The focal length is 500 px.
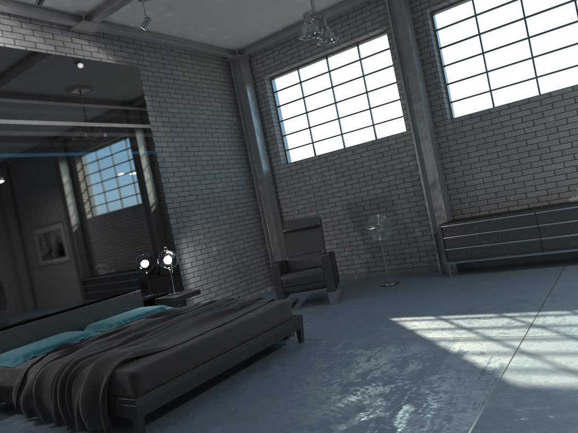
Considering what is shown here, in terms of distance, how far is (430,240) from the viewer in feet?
23.1

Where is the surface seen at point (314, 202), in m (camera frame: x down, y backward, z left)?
(-0.22, -8.04, -0.40)

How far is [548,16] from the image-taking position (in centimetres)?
605

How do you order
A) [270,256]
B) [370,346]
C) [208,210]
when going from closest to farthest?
[370,346], [208,210], [270,256]

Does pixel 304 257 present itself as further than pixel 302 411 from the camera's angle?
Yes

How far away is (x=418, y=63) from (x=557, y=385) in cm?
490

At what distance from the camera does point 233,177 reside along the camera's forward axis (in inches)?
317

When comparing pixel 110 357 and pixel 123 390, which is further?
pixel 110 357

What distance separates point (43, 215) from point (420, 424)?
14.3 feet

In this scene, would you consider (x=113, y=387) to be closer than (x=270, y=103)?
Yes

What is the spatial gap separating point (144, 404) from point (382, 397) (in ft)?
4.90

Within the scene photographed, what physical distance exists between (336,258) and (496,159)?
2.80 metres

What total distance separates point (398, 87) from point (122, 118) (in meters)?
3.74

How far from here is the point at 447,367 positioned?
3323mm

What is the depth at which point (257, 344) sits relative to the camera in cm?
411

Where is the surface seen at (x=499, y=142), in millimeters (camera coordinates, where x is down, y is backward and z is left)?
(-942, -6352, -2675)

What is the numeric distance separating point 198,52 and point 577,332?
20.6 feet

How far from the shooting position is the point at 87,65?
600cm

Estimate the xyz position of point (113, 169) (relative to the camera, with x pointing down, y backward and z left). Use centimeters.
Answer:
(-57, -606, 212)

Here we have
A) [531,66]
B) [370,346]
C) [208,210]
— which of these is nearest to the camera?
[370,346]

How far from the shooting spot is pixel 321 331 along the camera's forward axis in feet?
16.2

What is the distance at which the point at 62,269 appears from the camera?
5.35 m

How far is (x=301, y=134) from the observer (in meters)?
8.25
